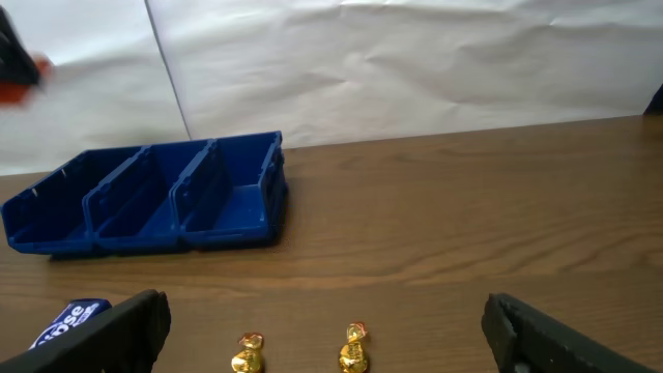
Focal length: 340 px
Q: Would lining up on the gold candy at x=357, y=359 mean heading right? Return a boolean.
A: true
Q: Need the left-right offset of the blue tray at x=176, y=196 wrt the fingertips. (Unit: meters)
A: left 0.17 m
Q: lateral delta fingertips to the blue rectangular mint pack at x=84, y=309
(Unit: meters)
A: left 0.23 m
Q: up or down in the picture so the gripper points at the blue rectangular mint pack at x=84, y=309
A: down
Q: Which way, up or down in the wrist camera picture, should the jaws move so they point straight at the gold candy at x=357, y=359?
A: down
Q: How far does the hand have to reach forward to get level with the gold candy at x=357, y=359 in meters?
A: 0.09 m
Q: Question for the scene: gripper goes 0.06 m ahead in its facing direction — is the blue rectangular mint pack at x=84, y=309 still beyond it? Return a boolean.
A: true
